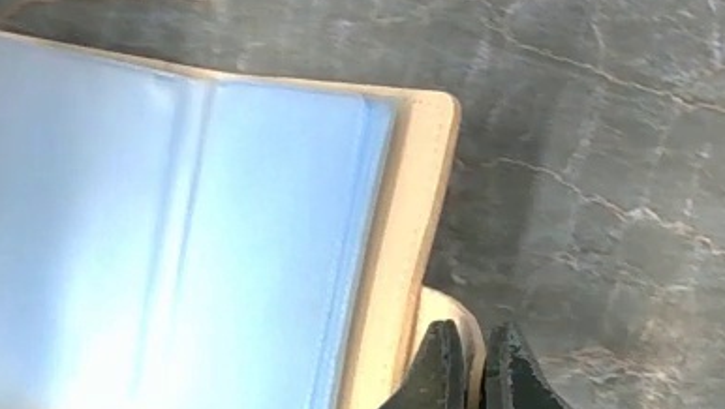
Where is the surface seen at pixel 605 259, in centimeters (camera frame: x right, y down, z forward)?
(6.4, 1.4, 20.6)

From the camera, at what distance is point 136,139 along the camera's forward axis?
0.235 metres

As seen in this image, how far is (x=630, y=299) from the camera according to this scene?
0.204 meters

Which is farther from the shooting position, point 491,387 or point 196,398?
point 196,398

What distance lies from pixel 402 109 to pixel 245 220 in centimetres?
5.1

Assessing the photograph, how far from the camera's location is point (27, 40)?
24.7cm

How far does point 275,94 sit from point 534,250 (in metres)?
0.080

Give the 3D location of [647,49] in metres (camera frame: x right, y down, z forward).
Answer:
(0.074, -0.040, 0.205)

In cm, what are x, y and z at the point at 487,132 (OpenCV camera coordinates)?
(3.4, -1.9, 21.5)

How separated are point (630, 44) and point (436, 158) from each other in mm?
59

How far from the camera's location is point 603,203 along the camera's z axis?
8.12 inches

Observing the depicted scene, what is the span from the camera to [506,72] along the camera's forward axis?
0.702ft

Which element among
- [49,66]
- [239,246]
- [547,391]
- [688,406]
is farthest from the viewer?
[49,66]

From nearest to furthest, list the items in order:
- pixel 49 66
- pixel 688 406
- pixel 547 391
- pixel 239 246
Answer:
pixel 547 391 < pixel 688 406 < pixel 239 246 < pixel 49 66

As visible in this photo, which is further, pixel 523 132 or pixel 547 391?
pixel 523 132

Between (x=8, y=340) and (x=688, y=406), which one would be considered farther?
(x=8, y=340)

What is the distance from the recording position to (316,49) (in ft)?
0.747

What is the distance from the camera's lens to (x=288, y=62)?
0.230 meters

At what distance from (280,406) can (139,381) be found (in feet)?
0.152

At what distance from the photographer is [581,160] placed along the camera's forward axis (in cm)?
20.8

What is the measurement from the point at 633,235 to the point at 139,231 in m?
0.134

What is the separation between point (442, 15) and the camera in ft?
0.718
